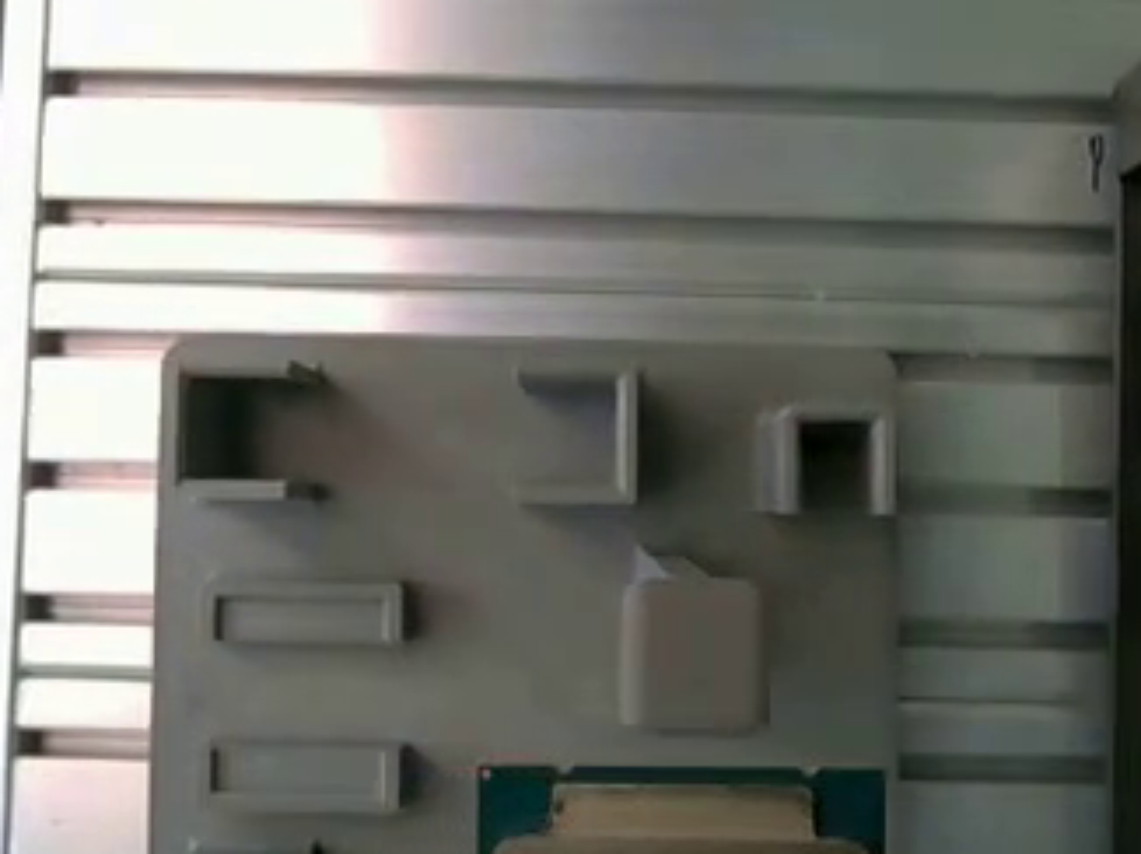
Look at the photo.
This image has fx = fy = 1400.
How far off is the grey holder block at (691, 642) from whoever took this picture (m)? 0.269 meters.
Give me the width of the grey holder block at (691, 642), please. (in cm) Somewhere near 2.7 centimeters.
